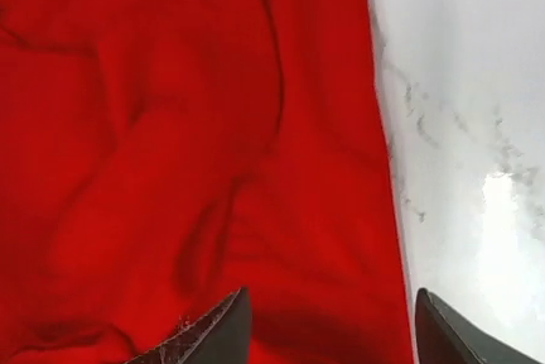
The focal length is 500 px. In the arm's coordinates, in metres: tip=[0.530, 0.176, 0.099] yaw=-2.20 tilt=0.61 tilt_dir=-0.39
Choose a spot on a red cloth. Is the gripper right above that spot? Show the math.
Red cloth: at (162, 142)
Spot straight below the gripper: (361, 234)
Offset right in the image ≈ -0.090 m
Offset up in the image ≈ 0.040 m
Image right, in the arm's axes = (cos(yaw), sin(yaw)) = (cos(-2.20), sin(-2.20)) = (-0.589, -0.808)
Image up, in the arm's axes = (-sin(yaw), cos(yaw)) = (0.808, -0.589)
Move = offset right × image right + offset up × image up = -0.090 × (-0.589, -0.808) + 0.040 × (0.808, -0.589) = (0.085, 0.049) m
Target = tip + move = (0.530, 0.176) + (0.085, 0.049) = (0.615, 0.225) m
Distance to move = √(0.085² + 0.049²) = 0.098 m
Lined up (within 0.02 m)? 0.098 ≥ 0.02, so no
